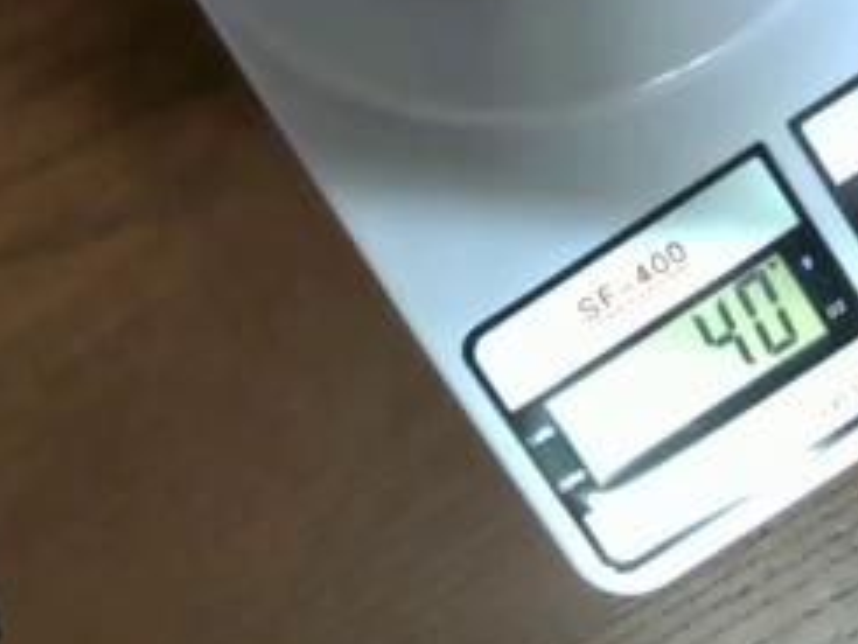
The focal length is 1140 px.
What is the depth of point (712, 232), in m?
0.210
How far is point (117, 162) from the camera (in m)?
0.237
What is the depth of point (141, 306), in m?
0.236
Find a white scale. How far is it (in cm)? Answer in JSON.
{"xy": [719, 264], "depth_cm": 21.1}
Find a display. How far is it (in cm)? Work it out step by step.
Pixel: (751, 323)
Edges: (572, 440), (802, 294)
Size in the image = sqrt((802 - 572)^2 + (440 - 294)^2) = 272 px
Real size ≈ 5.1 cm
Distance = focal length * real size / size in the image = 1140 * 5.1 / 272 = 21.4 cm
